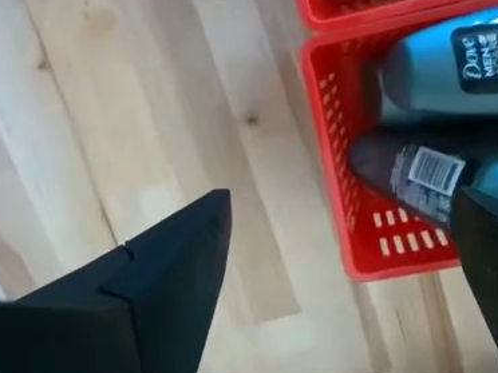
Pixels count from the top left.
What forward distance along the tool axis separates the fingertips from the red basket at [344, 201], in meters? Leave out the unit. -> 0.083
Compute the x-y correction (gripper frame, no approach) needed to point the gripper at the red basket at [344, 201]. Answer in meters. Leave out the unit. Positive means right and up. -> 0.005, -0.042
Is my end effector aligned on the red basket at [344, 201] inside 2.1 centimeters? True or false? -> false
